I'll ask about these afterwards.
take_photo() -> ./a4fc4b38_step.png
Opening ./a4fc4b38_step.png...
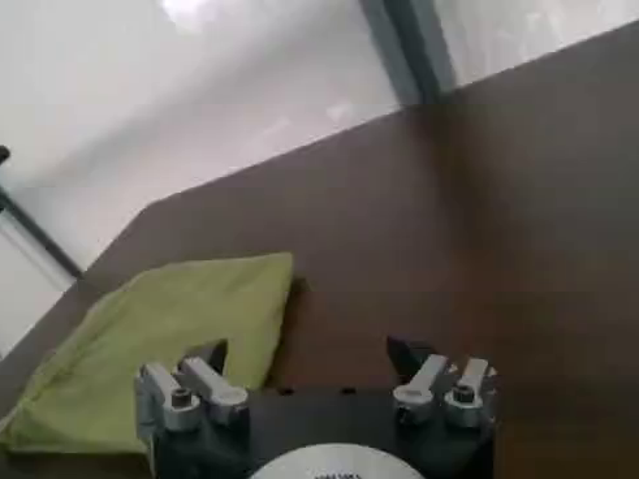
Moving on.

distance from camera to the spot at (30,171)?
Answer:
~958 mm
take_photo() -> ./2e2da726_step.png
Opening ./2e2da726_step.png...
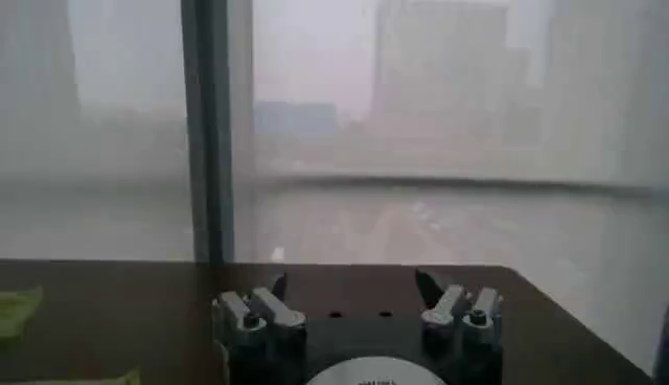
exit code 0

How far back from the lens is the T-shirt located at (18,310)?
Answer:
~505 mm
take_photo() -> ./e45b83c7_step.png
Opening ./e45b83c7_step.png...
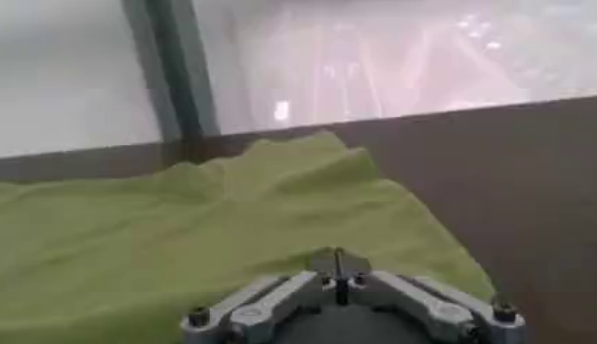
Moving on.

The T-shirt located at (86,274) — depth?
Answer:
~377 mm
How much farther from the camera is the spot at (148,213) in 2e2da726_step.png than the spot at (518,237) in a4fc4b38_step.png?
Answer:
476 mm
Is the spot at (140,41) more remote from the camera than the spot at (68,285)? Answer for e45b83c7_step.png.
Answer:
yes
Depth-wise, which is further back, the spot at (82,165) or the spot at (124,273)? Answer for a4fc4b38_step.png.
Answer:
the spot at (82,165)
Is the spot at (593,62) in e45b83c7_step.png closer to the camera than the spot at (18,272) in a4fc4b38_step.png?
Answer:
yes
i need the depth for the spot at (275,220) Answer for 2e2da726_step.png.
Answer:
~852 mm
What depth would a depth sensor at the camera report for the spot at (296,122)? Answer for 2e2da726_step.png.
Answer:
~810 mm
